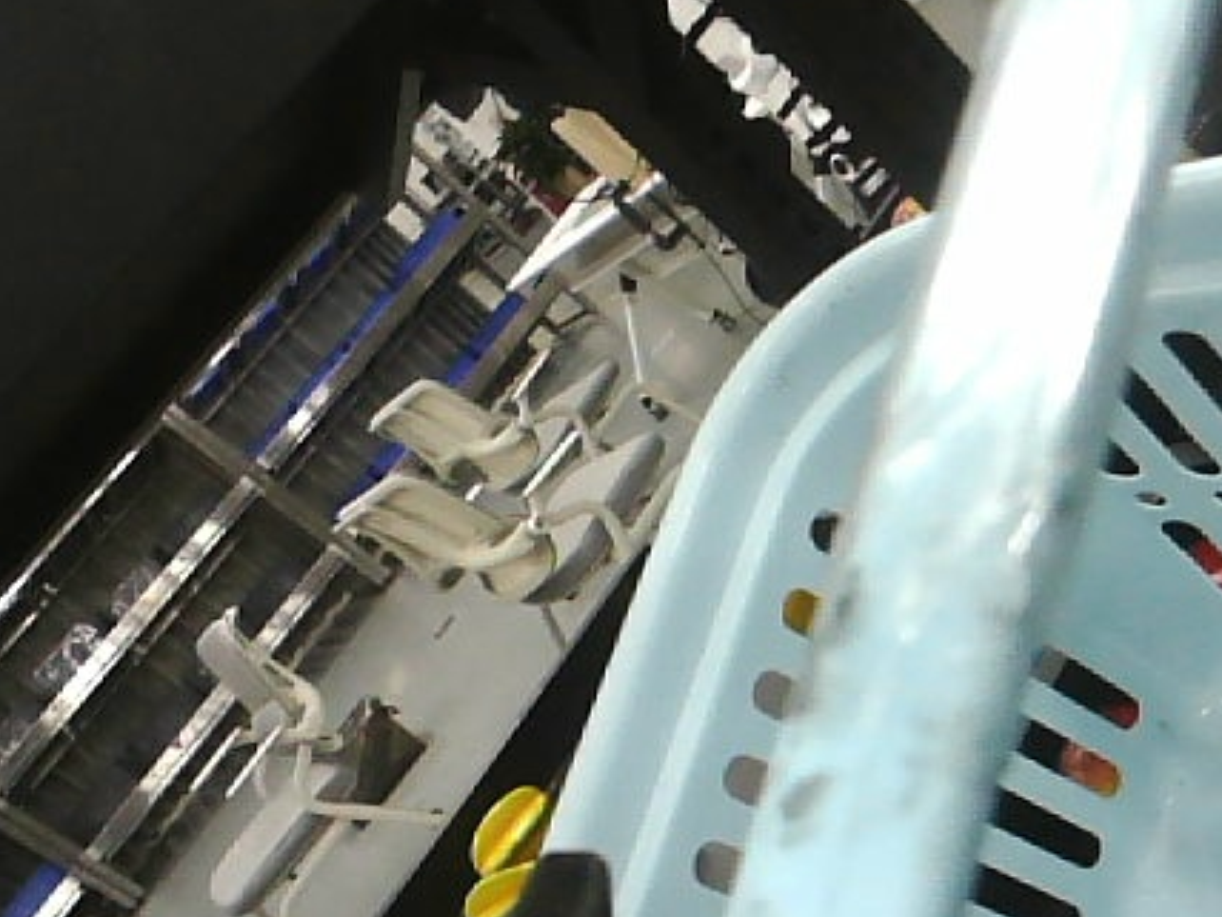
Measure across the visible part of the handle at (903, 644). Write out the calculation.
Actual span: about 1.3 cm
Edges: (826, 621), (1020, 679)
Span in pixels = sqrt((1020 - 826)^2 + (679 - 621)^2) = 202 px
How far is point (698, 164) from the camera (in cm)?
86.6
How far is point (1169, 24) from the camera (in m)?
0.10
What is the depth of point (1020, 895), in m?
0.31
